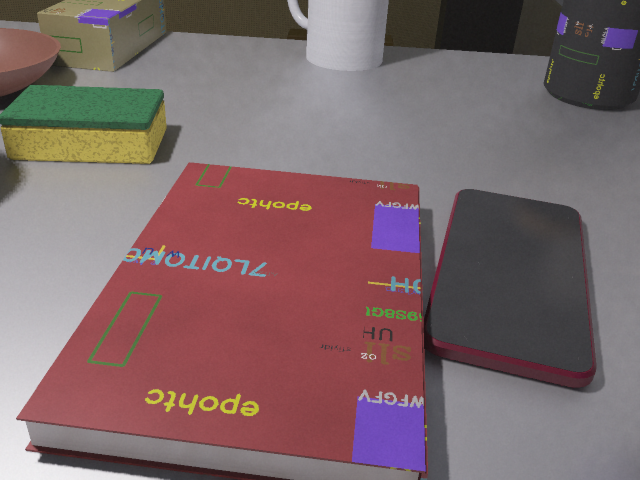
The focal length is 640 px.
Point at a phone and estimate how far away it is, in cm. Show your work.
Pixel: (513, 290)
Opposite edges: (437, 265), (589, 301)
Size in the image = sqrt((589 - 437)**2 + (301 - 265)**2) = 156 px
Physical size ~ 7.2 cm
Distance from the camera = focal length * physical size / size in the image = 640 * 7.2 / 156 = 29.5 cm
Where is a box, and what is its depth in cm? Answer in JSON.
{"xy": [102, 31], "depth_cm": 54.5}
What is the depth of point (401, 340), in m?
0.257
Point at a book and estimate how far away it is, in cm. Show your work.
Pixel: (253, 336)
Opposite edges: (90, 308), (423, 341)
Size in the image = sqrt((423 - 90)**2 + (341 - 308)**2) = 335 px
Physical size ~ 13.7 cm
Distance from the camera = focal length * physical size / size in the image = 640 * 13.7 / 335 = 26.2 cm
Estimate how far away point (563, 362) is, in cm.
26.4
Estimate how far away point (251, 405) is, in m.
0.224
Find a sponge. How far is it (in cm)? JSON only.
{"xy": [84, 124], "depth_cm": 39.8}
